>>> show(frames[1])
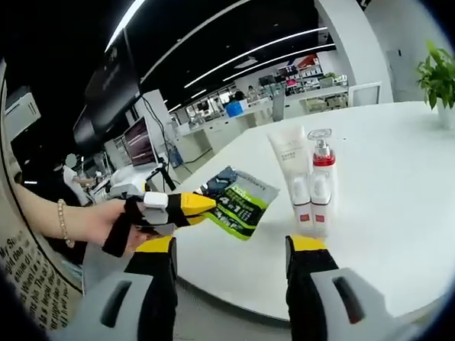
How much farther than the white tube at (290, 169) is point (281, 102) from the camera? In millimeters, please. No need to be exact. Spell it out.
one thousand seven hundred eleven millimetres

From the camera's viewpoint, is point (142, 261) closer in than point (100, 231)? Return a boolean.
true

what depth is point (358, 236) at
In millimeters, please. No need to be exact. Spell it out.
one hundred eighty-four millimetres

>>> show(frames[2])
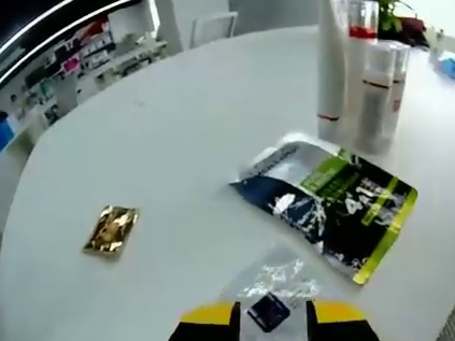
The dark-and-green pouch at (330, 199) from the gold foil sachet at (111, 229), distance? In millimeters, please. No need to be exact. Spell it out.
two hundred twenty-three millimetres

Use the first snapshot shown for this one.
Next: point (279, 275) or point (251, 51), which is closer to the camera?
point (279, 275)

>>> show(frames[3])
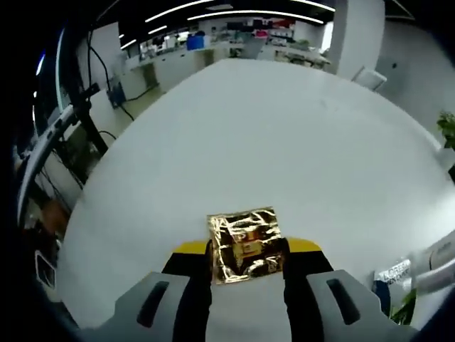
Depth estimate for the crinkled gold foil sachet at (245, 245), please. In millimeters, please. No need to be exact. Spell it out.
one hundred twenty-three millimetres

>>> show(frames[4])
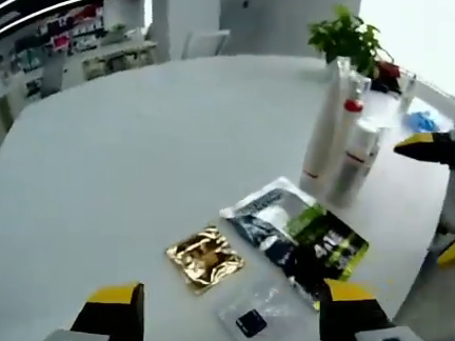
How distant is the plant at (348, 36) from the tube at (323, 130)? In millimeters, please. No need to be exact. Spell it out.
eight hundred fifty-seven millimetres

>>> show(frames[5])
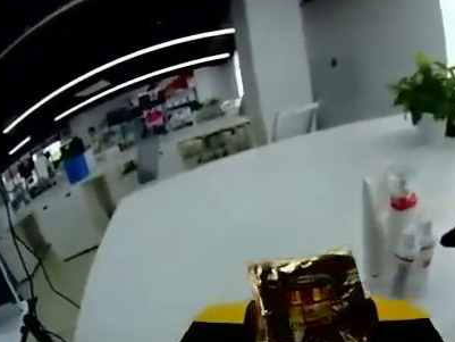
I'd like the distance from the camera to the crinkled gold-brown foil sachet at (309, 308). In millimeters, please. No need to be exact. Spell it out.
one hundred four millimetres

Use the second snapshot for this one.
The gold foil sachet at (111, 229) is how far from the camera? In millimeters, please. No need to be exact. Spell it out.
two hundred twenty millimetres

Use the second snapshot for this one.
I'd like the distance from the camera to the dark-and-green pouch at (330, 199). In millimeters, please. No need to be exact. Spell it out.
one hundred seventy-nine millimetres

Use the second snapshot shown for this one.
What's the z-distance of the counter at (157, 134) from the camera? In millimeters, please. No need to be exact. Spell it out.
three hundred fifty-two millimetres

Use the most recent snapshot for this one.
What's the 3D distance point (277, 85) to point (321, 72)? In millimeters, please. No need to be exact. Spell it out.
one thousand six millimetres

